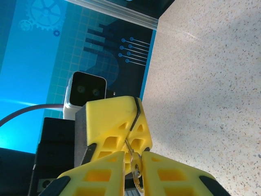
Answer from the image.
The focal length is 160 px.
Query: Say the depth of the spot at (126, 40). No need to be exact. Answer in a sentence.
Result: Relative to the camera, the spot at (126, 40) sits at a depth of 31 inches.
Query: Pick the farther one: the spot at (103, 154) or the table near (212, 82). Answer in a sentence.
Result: Of the spot at (103, 154) and the table near (212, 82), the more distant from the viewpoint is the table near (212, 82).
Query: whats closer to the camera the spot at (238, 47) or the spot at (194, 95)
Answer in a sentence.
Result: Of the spot at (238, 47) and the spot at (194, 95), the lower depth value goes to the spot at (238, 47).
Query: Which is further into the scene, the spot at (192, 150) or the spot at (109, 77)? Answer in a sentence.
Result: Of the spot at (192, 150) and the spot at (109, 77), the more distant from the viewpoint is the spot at (109, 77).
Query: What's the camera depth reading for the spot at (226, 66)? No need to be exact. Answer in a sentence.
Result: The distance between the lens and the spot at (226, 66) is 11 inches.
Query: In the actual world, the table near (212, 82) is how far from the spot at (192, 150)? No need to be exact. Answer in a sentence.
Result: The distance of the table near (212, 82) from the spot at (192, 150) is about 6 inches.
